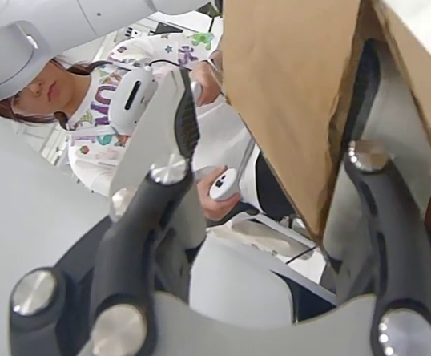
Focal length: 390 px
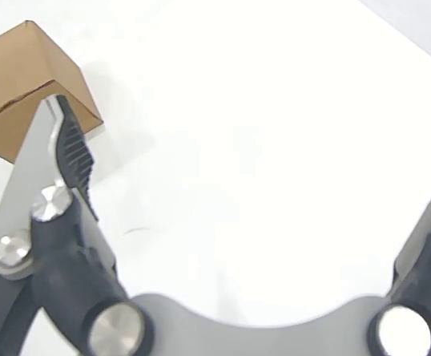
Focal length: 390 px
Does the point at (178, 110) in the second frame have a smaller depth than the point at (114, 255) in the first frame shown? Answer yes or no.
no
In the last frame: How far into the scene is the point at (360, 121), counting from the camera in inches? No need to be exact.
approximately 12 inches
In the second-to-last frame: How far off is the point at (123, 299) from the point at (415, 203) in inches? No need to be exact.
approximately 2 inches
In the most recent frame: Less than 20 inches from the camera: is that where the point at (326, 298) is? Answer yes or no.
yes
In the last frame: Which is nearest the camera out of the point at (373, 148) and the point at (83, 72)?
the point at (373, 148)
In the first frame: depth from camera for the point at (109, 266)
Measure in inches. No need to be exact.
approximately 3 inches
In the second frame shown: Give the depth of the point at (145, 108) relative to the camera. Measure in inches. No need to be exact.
approximately 15 inches
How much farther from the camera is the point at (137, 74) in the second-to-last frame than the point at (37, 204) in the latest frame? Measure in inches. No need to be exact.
31 inches
